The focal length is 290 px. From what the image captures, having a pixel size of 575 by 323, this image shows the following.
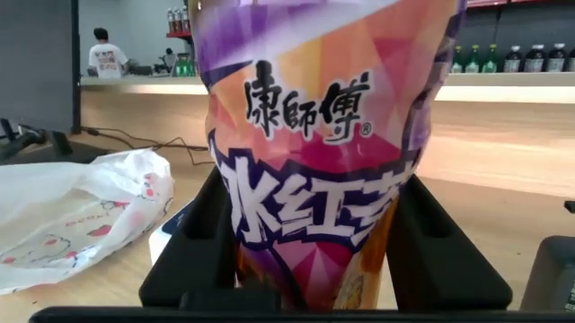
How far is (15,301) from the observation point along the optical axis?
315 mm

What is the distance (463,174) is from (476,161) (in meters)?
0.031

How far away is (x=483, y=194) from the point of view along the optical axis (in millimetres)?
463

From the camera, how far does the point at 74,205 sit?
49.4cm

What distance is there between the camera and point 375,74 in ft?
0.190

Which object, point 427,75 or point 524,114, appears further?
point 524,114

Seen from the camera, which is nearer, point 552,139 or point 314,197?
point 314,197

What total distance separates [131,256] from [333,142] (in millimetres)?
388

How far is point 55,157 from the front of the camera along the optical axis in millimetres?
726

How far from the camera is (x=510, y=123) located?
43.4cm

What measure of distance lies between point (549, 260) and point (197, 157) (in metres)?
0.627

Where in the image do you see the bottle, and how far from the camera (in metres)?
[324,153], 0.064 metres

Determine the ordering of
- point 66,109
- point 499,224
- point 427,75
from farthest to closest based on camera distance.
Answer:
point 66,109
point 499,224
point 427,75

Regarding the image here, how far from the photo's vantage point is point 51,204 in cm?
48.8

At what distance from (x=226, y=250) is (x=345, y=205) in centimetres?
3.5

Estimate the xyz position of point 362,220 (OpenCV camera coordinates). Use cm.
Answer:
(1.9, 1.5, 7.4)

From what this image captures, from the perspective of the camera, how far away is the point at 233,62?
60mm

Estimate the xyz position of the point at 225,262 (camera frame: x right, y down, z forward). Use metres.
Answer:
(-0.016, 0.027, 0.079)
